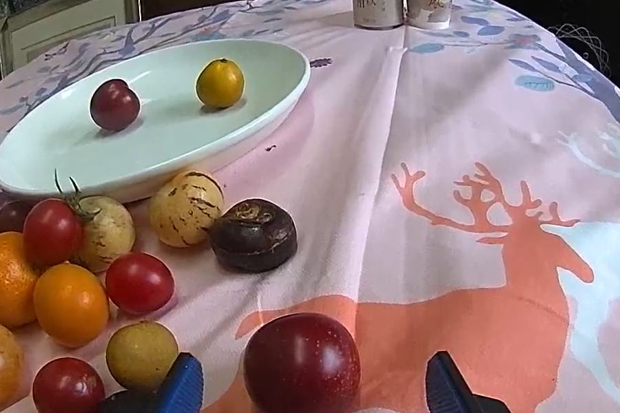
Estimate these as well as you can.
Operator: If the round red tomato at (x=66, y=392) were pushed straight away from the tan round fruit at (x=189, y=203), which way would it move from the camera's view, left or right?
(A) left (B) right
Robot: (A) left
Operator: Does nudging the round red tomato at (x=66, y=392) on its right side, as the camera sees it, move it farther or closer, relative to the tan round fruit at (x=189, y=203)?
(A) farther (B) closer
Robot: (A) farther
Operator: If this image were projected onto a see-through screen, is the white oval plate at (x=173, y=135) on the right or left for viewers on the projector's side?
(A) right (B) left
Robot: (B) left
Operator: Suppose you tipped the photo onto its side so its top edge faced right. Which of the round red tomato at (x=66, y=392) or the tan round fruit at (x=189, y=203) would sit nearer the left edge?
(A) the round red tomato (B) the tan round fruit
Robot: (A) the round red tomato
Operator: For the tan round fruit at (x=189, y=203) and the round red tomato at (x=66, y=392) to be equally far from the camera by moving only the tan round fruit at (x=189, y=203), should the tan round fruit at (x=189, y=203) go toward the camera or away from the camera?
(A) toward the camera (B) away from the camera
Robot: (A) toward the camera
